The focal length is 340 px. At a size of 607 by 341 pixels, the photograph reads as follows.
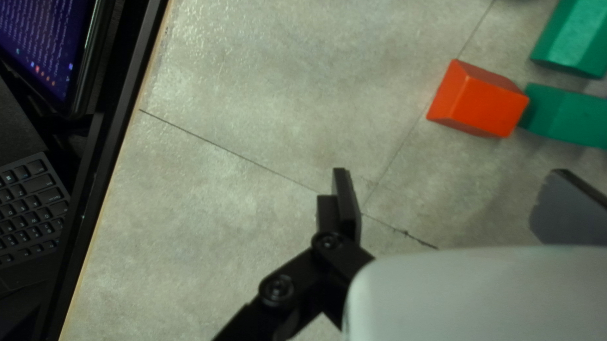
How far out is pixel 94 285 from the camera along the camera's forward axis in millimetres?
276

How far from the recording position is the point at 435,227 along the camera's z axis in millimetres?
255

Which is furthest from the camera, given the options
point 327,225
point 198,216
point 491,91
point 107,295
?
point 107,295

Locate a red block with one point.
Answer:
[478,99]

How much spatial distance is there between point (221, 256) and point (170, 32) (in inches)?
6.43

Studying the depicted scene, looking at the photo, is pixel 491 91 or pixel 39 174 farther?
pixel 39 174

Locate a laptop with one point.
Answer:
(34,215)

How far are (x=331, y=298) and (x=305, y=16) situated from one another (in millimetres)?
163

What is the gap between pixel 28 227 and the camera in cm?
44.3

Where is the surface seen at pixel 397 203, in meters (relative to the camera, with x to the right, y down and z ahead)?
(0.069, 0.023, 0.247)

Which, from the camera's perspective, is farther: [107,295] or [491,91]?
[107,295]

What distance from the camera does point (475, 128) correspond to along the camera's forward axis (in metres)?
0.201

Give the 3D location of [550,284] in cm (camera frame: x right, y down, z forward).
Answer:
(5.2, 2.4, 7.2)

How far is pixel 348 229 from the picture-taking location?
111 mm

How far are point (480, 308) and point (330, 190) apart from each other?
178 mm

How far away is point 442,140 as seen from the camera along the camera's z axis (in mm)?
230

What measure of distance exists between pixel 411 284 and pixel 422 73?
173 millimetres

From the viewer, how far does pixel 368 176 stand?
240 millimetres

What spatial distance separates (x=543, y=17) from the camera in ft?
0.664
